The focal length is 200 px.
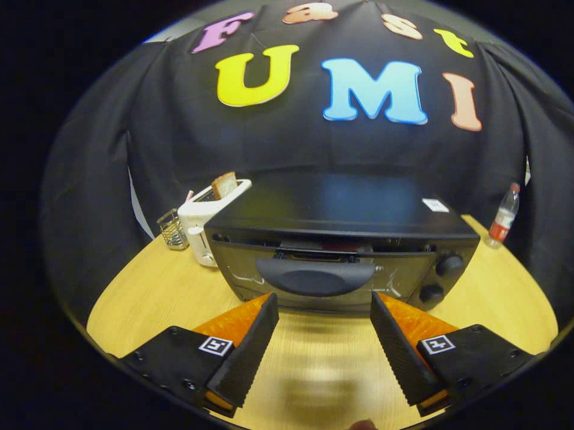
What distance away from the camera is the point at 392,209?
0.222m

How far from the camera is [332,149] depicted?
0.640 metres

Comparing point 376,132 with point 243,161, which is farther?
point 243,161

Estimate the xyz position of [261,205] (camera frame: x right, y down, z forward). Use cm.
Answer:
(-3.5, -1.5, 26.7)

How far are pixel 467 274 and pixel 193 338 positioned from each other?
18.27 inches

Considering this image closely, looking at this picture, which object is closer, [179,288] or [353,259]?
[353,259]

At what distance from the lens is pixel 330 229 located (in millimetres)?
194

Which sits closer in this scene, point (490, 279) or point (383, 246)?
point (383, 246)

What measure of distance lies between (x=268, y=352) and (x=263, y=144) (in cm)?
69.3

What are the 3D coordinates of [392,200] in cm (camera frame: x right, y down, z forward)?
(14.8, -2.5, 24.9)

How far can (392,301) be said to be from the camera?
11.2cm

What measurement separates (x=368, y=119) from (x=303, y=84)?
276 mm

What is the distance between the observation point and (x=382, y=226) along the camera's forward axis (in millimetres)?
189

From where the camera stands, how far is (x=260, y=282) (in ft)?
0.809

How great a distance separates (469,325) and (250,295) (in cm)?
37.1

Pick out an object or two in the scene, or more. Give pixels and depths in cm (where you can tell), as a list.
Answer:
- red label (499, 233)
- black toaster oven (351, 221): 20.4 cm
- round wooden table (137, 292)
- white toaster (202, 221)
- wide dark handle (315, 279)
- small wire holder (171, 229)

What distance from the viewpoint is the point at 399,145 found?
576 millimetres

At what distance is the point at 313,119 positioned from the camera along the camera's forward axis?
603 mm
